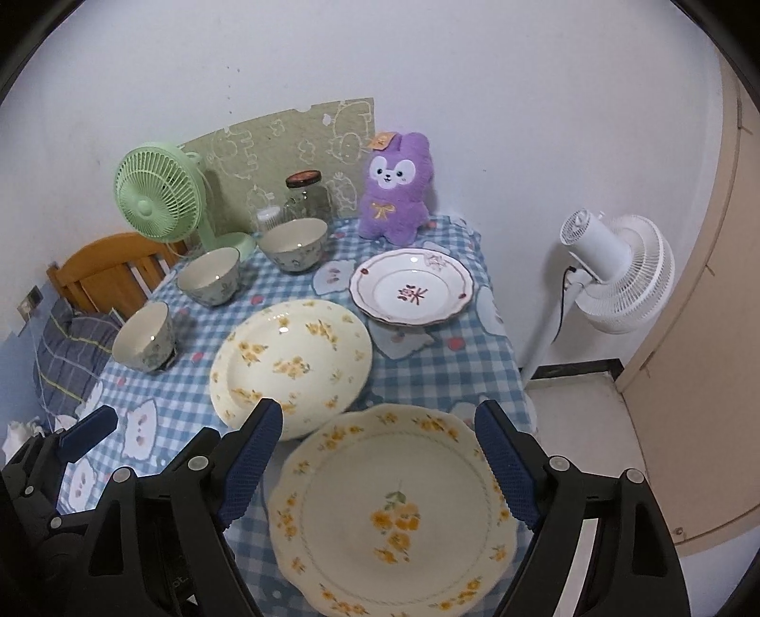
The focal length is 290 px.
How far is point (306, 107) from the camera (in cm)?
45.0
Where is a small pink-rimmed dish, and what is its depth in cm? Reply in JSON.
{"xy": [402, 285], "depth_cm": 44.5}
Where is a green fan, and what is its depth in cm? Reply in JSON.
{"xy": [159, 191], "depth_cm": 34.8}
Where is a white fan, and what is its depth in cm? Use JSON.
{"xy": [621, 285], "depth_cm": 43.8}
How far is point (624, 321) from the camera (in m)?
0.426
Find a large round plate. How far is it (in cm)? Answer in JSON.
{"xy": [304, 354], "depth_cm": 36.5}
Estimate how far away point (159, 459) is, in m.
0.269
